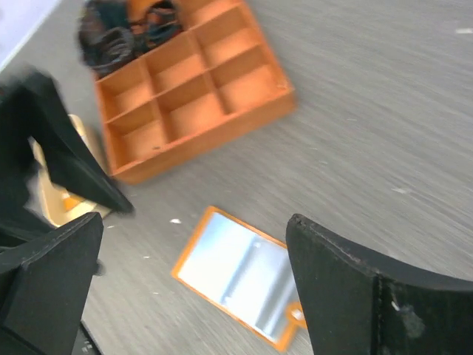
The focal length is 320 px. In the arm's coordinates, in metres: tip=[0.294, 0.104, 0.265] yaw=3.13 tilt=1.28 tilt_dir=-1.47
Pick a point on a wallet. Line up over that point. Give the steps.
Wallet: pixel (243, 274)
Going straight down, the gripper lands at: (267, 273)
Gap right in the picture ≈ -0.028 m
Gap up in the picture ≈ 0.001 m
Picture right, in the arm's axes = (cos(yaw), sin(yaw)) = (cos(3.13), sin(3.13)) = (-1.000, 0.012)
Picture up, in the arm's axes = (-sin(yaw), cos(yaw)) = (-0.012, -1.000)
Move = gap right * picture right + gap up * picture up = -0.028 * (-1.000, 0.012) + 0.001 * (-0.012, -1.000) = (0.028, -0.001) m
New position = tip + move = (0.294, 0.104) + (0.028, -0.001) = (0.322, 0.103) m
Distance to move = sqrt(0.028^2 + (-0.001)^2) = 0.028 m
Lined up already (within 0.02 m)? 0.028 >= 0.02, so no
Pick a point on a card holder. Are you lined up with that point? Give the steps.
Card holder: pixel (52, 198)
Going straight down, the gripper lands at: (267, 273)
Gap right in the picture ≈ -0.321 m
Gap up in the picture ≈ 0.124 m
Picture right, in the arm's axes = (cos(yaw), sin(yaw)) = (cos(3.13), sin(3.13)) = (-1.000, 0.012)
Picture up, in the arm's axes = (-sin(yaw), cos(yaw)) = (-0.012, -1.000)
Move = gap right * picture right + gap up * picture up = -0.321 * (-1.000, 0.012) + 0.124 * (-0.012, -1.000) = (0.320, -0.128) m
New position = tip + move = (0.294, 0.104) + (0.320, -0.128) = (0.614, -0.024) m
Distance to move = sqrt(0.320^2 + (-0.128)^2) = 0.345 m
Lined up (within 0.02 m)? 0.345 >= 0.02, so no
